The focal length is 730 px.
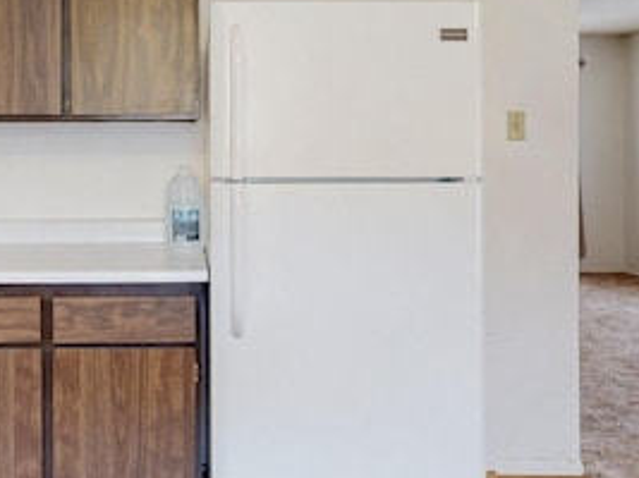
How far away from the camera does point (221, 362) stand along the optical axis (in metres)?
2.01

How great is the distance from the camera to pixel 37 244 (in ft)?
8.39

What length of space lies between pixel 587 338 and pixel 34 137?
4079mm

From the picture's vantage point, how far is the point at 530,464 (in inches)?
122

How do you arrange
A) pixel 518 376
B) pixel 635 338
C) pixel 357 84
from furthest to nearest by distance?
pixel 635 338, pixel 518 376, pixel 357 84

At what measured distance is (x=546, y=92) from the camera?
295 centimetres

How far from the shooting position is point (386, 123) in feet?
6.56

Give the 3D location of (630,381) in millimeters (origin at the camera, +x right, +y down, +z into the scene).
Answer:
(1586, 722, 4439)

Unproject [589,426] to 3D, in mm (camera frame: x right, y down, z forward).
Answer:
(1133, 798, 3653)

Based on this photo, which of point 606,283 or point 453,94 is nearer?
point 453,94

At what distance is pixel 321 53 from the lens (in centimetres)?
194

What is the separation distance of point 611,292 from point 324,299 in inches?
221

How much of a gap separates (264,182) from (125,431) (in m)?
0.83

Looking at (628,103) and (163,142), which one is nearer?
(163,142)

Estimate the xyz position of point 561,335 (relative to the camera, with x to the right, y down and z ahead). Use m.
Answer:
(0.87, 0.34, 3.06)

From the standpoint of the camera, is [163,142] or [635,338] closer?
[163,142]

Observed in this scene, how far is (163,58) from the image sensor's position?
2330 mm

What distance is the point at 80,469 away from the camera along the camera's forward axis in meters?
2.09

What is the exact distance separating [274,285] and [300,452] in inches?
18.0

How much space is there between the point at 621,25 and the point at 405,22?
232 inches

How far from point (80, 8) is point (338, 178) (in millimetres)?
1046

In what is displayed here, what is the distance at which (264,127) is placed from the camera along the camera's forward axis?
1934 mm

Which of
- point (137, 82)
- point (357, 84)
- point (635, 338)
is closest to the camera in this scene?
point (357, 84)
